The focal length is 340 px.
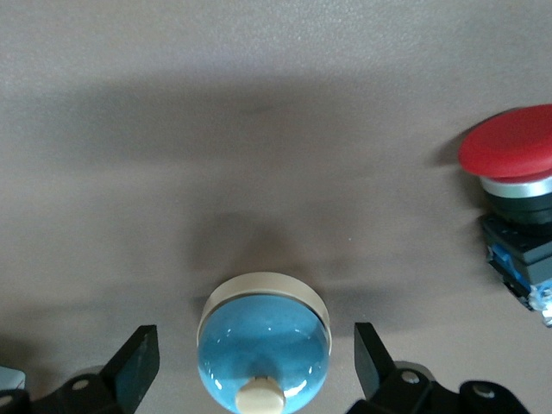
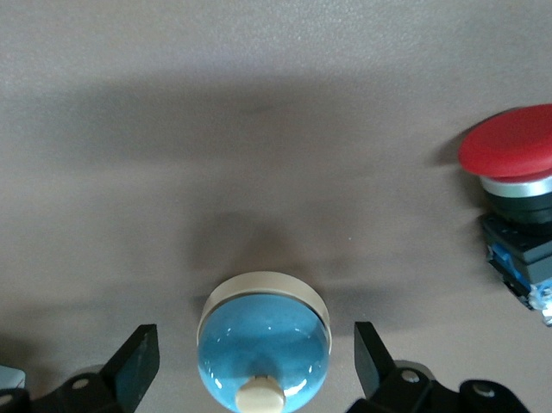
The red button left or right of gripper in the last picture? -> Right
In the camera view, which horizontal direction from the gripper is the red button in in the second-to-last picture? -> Right
